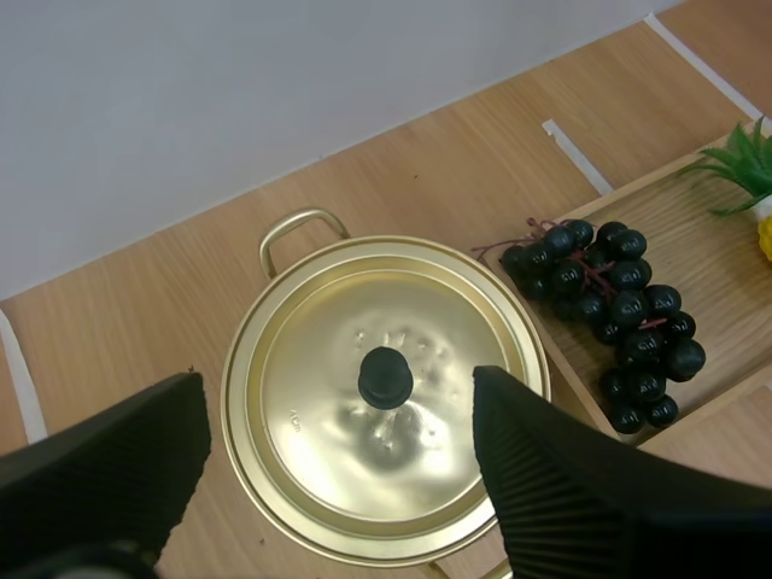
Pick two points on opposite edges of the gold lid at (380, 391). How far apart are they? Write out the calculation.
True span ≈ 17.1 cm
Edges: (310, 549), (445, 246)
Apparent span = √((445 − 310)² + (549 − 246)²) = 332 px
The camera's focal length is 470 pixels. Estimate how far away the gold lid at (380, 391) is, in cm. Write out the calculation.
Depth = focal length × true span ÷ apparent span = 470 × 17.1 ÷ 332 = 24.2 cm
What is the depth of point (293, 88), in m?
0.318
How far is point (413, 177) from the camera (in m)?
0.386
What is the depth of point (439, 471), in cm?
23.1
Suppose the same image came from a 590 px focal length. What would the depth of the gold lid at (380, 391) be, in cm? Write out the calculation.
Depth = focal length × true span ÷ apparent span = 590 × 17.1 ÷ 332 = 30.4 cm
